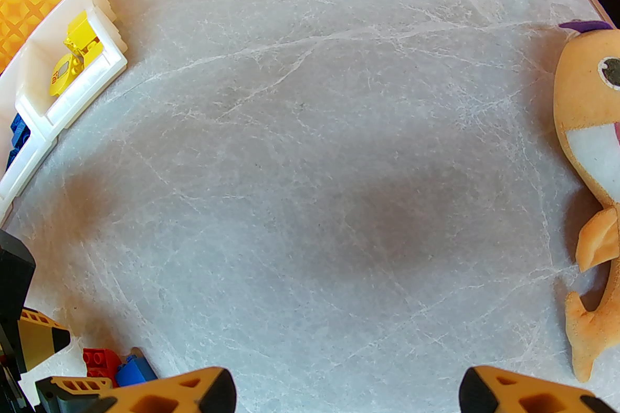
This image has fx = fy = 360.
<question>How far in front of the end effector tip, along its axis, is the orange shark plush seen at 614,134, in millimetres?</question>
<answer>Still 89mm.</answer>
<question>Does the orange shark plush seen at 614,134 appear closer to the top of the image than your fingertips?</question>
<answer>Yes.</answer>
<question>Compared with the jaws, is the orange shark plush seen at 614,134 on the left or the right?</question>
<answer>I'd say right.</answer>
